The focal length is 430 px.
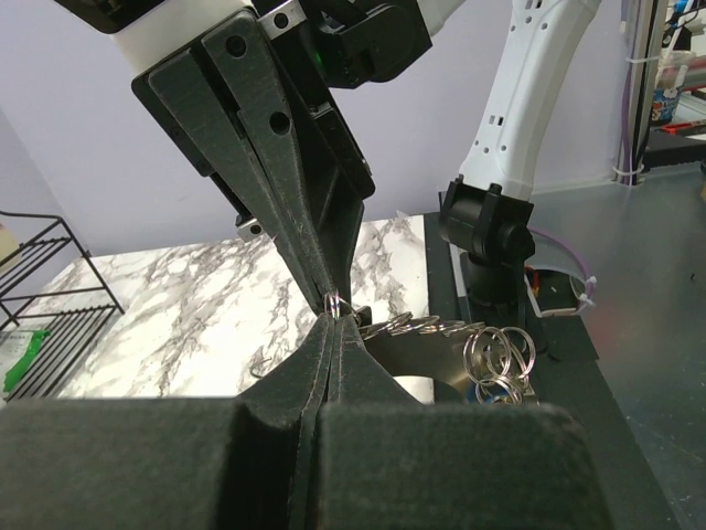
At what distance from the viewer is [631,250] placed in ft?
1.79

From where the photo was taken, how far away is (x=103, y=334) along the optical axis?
0.63 metres

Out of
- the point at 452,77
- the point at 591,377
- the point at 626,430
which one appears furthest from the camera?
the point at 452,77

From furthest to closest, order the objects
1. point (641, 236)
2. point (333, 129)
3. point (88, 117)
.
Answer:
point (88, 117) > point (641, 236) > point (333, 129)

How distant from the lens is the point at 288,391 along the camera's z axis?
0.08 meters

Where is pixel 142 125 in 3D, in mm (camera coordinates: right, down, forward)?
(-371, -252, 746)

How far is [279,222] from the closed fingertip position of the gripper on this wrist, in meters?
0.05

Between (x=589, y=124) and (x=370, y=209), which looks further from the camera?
(x=370, y=209)

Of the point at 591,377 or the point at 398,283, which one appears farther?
the point at 398,283

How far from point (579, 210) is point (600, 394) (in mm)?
351

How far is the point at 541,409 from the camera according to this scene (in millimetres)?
34

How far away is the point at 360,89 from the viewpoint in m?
0.68

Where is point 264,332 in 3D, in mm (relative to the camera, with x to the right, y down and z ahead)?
(-118, 81, 558)

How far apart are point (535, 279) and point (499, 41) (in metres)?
0.36

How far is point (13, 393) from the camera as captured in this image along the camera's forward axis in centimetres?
51.6

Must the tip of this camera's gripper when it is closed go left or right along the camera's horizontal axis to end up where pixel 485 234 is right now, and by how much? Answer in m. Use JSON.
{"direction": "right", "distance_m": 0.132}

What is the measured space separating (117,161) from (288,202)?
0.77 meters

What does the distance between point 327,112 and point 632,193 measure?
25.08 inches

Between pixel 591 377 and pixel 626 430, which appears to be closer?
pixel 626 430

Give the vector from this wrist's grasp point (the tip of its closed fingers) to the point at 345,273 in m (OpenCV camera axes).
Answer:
(0.002, -0.017, 0.030)

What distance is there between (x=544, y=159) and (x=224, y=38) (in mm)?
657

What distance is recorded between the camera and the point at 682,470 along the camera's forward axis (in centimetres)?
32.1

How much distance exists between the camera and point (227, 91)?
0.17 m

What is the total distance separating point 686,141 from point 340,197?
2.407 feet

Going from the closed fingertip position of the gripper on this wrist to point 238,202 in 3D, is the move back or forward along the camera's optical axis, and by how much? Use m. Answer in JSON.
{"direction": "forward", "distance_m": 0.068}

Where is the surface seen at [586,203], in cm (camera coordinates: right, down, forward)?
(35.5, -10.2, 66.2)

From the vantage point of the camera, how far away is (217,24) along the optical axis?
0.17m
